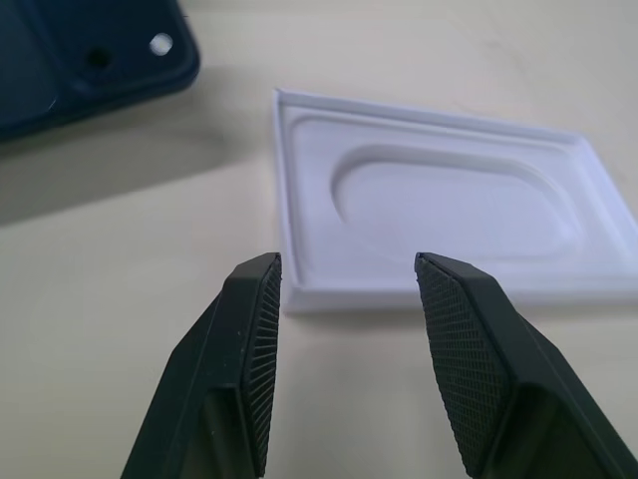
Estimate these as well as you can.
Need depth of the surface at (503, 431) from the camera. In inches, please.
From where the picture was taken, the surface at (503, 431) is about 2.4 in away.
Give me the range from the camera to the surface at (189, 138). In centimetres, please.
From the viewpoint of this photo, the surface at (189, 138) is 15.5 cm away.
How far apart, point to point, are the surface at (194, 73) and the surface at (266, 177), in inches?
The distance from the surface at (194, 73) to the surface at (266, 177) is 1.8 in.
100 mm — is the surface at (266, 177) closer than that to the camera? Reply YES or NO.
NO
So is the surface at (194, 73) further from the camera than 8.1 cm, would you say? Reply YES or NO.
YES
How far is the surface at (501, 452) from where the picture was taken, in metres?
The estimated depth of the surface at (501, 452) from the camera is 0.063 m.
